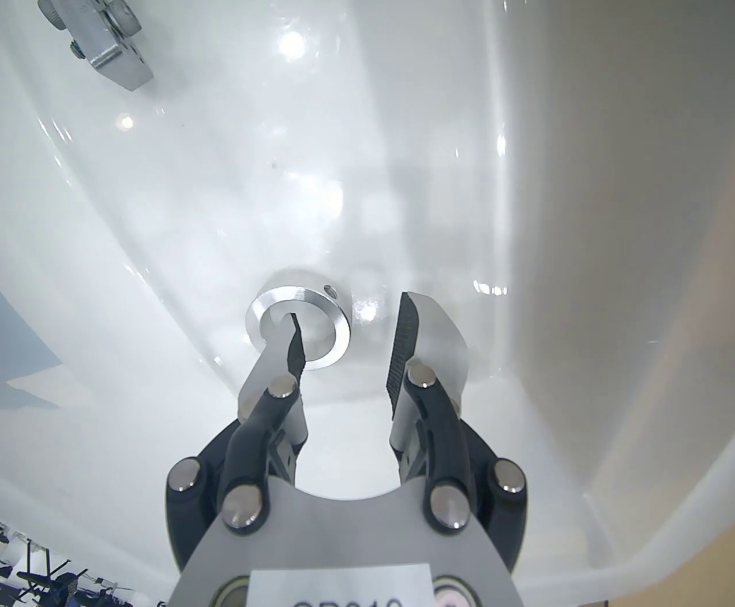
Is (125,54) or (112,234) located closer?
(125,54)

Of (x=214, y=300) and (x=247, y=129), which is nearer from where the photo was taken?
(x=247, y=129)

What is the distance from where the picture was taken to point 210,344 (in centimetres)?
15.6

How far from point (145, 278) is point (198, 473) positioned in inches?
4.45

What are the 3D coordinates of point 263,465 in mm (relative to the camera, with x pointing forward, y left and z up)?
(64, 24, -38)

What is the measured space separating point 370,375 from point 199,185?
0.133m

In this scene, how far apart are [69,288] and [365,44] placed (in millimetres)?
190

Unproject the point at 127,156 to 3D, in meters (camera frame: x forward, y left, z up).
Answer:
(0.109, 0.100, 0.061)

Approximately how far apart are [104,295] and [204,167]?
0.096m

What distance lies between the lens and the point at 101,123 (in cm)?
10.2

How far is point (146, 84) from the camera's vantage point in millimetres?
96

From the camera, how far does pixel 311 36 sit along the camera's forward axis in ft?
0.298

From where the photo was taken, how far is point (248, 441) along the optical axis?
7.0cm

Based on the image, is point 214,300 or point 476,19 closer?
point 476,19

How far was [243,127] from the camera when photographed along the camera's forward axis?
0.106 metres

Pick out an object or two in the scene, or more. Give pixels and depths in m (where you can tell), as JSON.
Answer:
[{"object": "silver flanged ring", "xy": [299, 324]}, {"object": "small metal block", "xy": [109, 45], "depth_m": 0.080}]

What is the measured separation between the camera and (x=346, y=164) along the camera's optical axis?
117 mm

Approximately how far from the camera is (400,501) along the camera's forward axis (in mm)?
60
